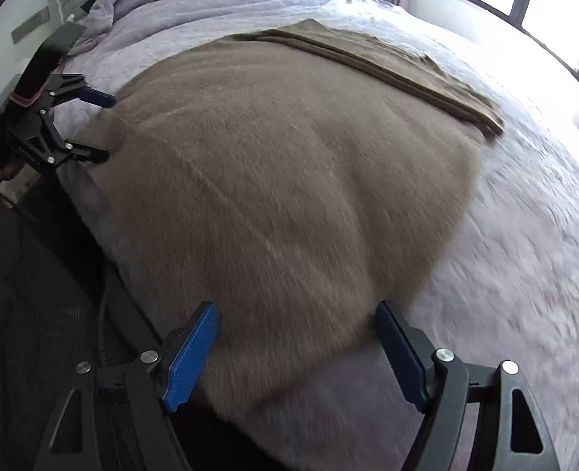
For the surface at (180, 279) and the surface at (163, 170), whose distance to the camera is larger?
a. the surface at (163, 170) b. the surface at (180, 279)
a
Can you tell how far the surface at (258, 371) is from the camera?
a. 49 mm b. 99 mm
b
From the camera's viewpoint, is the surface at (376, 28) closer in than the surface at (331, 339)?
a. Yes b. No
b
